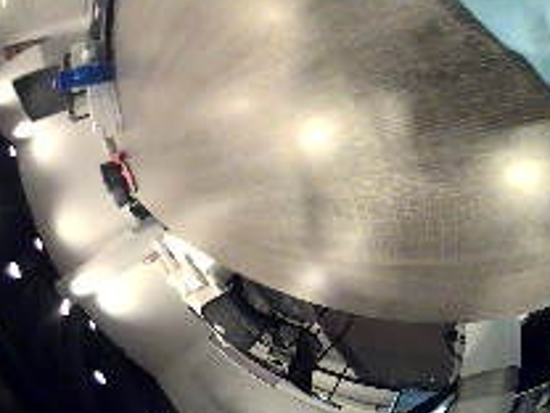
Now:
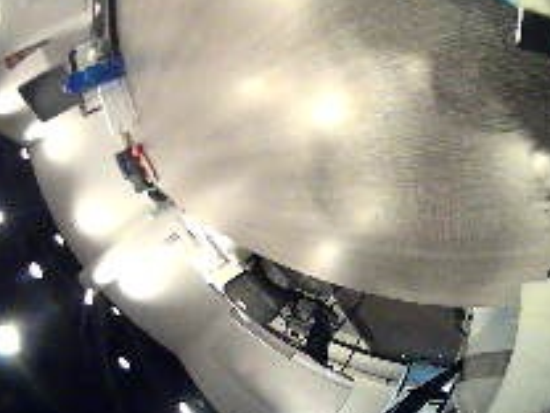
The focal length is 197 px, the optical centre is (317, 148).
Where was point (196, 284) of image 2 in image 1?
[175, 305]
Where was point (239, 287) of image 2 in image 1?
[218, 310]
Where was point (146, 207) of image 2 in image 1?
[127, 223]
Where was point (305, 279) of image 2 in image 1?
[288, 303]
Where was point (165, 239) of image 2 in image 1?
[144, 258]
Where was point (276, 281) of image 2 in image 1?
[256, 306]
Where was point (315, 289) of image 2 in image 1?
[298, 316]
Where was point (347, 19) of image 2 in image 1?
[340, 34]
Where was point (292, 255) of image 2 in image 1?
[276, 274]
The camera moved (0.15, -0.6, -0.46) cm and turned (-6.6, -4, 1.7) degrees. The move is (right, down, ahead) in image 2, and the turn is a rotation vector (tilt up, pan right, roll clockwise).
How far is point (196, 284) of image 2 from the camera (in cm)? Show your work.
In image 1: (175, 305)
Lens distortion: too large to triangulate
Depth ~ 314.9 cm
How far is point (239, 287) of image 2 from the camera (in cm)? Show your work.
In image 1: (218, 310)
Lens distortion: too large to triangulate
Depth ~ 107.4 cm
